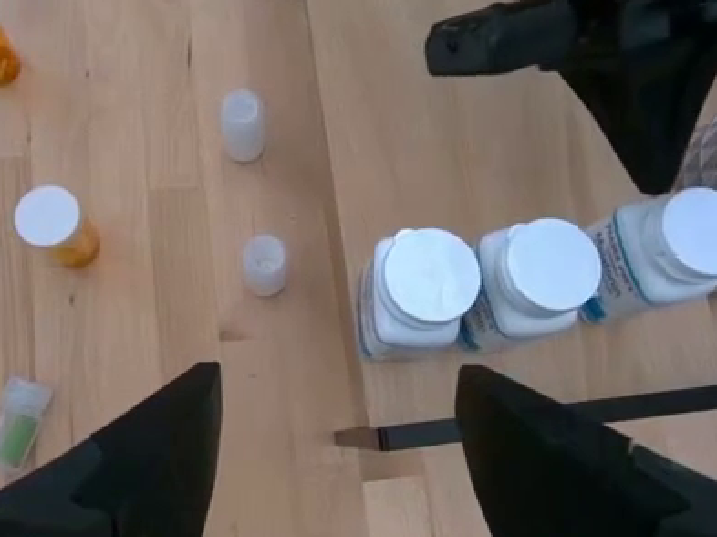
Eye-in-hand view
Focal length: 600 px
If the white bottle at column 539, row 254 and the white-capped bottle at column 422, row 273 are sorted by x with reverse=True, which ends up last, the white bottle at column 539, row 254 or the white-capped bottle at column 422, row 273?
Options: the white bottle | the white-capped bottle
the white-capped bottle
Between the white-capped bottle at column 422, row 273 and the white bottle at column 539, row 254, which has the smaller pixel column number, counting from the image's left edge: the white-capped bottle at column 422, row 273 or the white bottle at column 539, row 254?
Options: the white-capped bottle | the white bottle
the white-capped bottle
